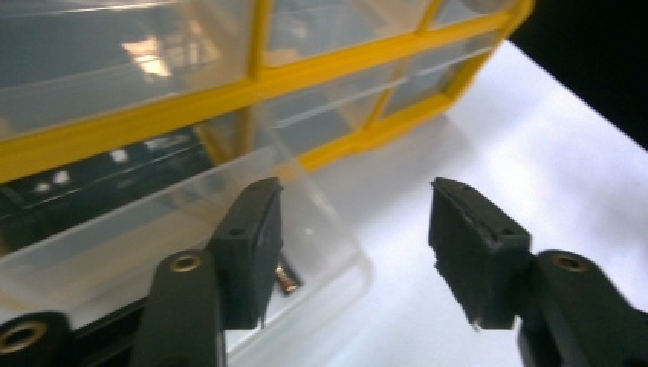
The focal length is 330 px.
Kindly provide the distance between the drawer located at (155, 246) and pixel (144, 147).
0.079 meters
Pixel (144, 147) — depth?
0.234 meters
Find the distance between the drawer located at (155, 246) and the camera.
0.195 meters
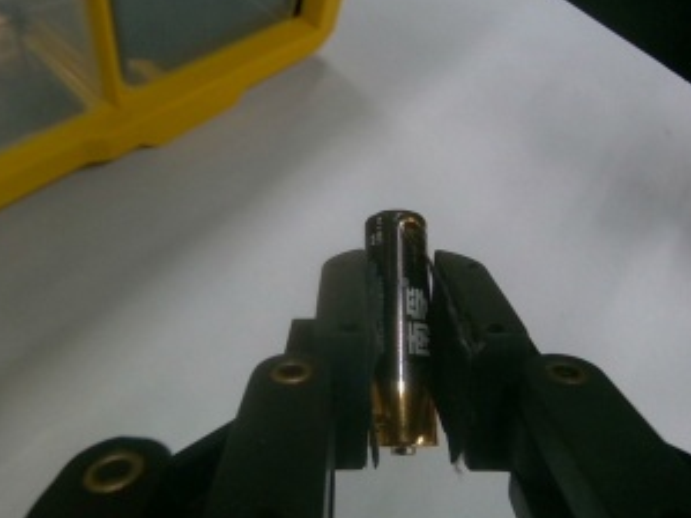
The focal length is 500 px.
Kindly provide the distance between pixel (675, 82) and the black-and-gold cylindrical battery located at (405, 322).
0.441 meters
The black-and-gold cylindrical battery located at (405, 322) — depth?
0.090 meters
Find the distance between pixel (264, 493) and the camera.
0.051 meters
